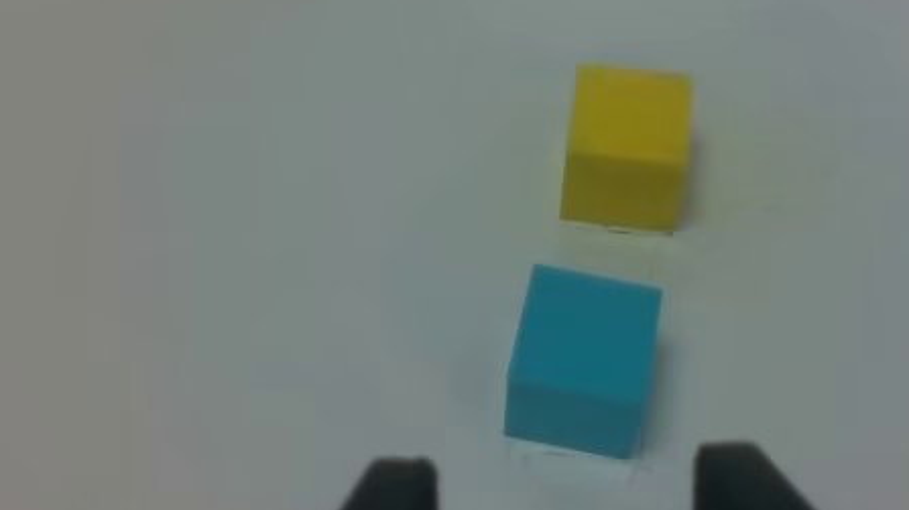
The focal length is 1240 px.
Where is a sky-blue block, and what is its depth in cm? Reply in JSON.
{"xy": [580, 376], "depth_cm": 36.2}
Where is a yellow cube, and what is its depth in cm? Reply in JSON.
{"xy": [629, 129], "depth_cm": 41.8}
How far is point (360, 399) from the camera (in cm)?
39.0
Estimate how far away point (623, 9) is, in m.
0.507
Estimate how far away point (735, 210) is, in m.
0.444
